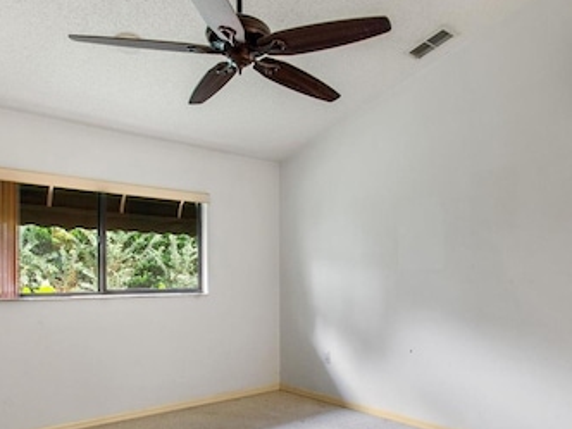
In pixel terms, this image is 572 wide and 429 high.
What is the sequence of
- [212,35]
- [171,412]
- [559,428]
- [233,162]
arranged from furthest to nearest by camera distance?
[233,162] → [171,412] → [559,428] → [212,35]

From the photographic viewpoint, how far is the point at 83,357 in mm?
4005

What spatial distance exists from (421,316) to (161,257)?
2491 millimetres

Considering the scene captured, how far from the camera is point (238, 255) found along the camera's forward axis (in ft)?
16.6

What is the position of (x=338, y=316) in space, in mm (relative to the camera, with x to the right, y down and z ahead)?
(523, 993, 4504)

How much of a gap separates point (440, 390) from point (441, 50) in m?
2.63

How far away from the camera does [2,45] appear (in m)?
3.16

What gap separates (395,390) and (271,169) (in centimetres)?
273

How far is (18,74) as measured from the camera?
347 centimetres

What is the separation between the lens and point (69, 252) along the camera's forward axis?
4.16 meters

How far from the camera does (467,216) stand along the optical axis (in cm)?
352

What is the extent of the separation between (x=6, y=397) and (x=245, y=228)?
8.41 feet

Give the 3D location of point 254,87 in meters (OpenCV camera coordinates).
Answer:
(-0.22, -0.96, 3.89)

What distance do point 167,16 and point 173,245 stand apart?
232 centimetres

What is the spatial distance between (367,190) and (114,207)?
7.41ft

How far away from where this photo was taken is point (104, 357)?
4096 mm

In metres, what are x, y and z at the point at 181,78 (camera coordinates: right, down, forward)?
(-0.72, -0.94, 3.63)

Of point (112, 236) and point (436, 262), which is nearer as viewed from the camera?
point (436, 262)

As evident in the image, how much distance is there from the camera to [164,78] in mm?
3621

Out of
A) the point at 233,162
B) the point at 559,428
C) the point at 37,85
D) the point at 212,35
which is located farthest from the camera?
the point at 233,162

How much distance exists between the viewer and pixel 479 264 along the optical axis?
3.39m

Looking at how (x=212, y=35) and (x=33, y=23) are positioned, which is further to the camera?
(x=33, y=23)
